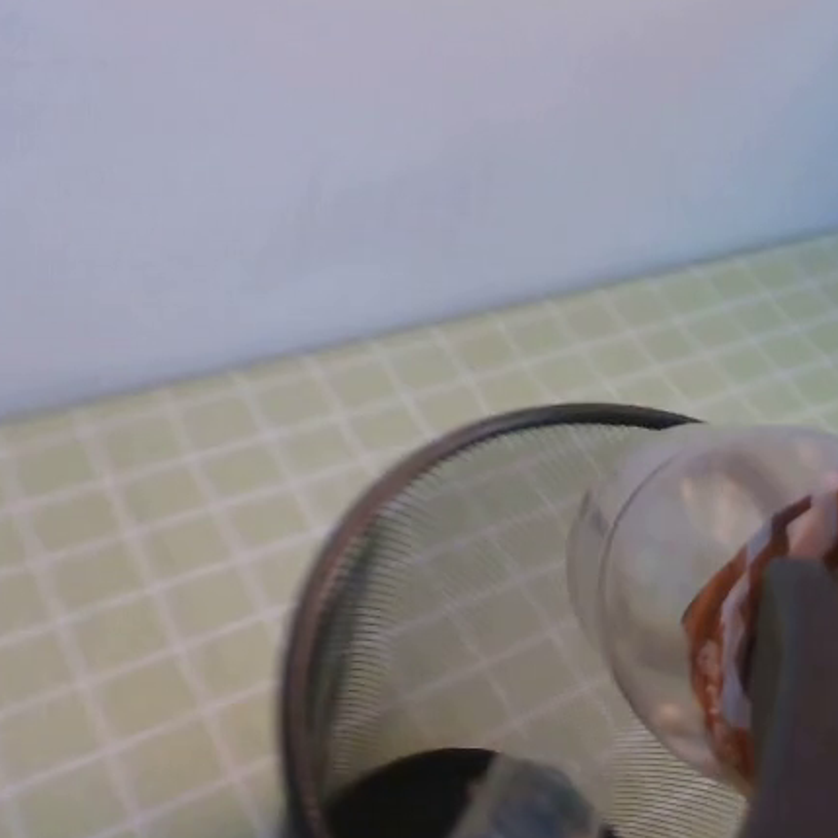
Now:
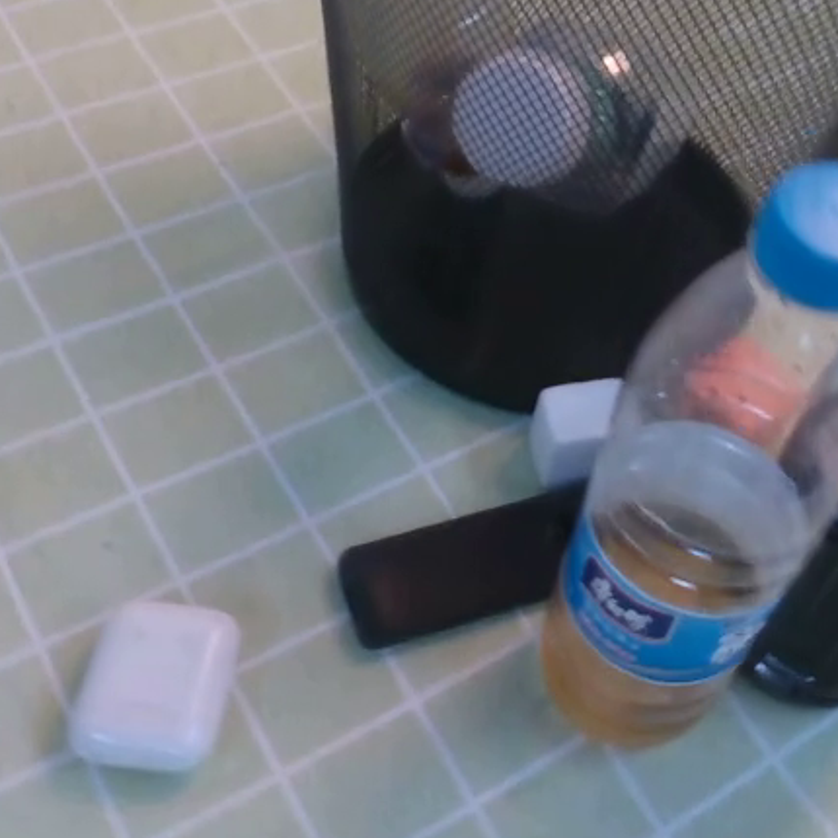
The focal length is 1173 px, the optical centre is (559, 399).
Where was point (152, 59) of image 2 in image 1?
[153, 728]
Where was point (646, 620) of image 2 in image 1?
out of view
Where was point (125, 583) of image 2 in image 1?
out of view
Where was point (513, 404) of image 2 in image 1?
out of view
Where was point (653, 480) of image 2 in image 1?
out of view
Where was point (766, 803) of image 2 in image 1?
out of view
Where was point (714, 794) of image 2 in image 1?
out of view
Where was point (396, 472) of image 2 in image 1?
out of view
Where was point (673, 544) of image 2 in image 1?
out of view
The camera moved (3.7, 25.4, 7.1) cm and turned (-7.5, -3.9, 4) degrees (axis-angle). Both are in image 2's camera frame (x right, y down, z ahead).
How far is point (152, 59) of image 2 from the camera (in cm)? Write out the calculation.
Match in image 1: (153, 728)
Lens distortion: small
Without the rotation = (153, 728) rotated by (7.5, 3.9, -4) degrees = (268, 586)
Shift in y = 586 - 59 = 527 px
Pixels from centre = 586 - 399 = 187 px
Depth = (focal length * move down - pixels from centre * move ahead) / shift = (1173 * 25.4 - 187 * 7.1) / 527 = (29794.2 - 1327.7) / 527 = 28466.5 / 527 = 54.0 cm
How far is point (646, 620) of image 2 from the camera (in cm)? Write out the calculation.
Match in image 1: out of view, so can't triangulate
Depth ~ 31.8 cm
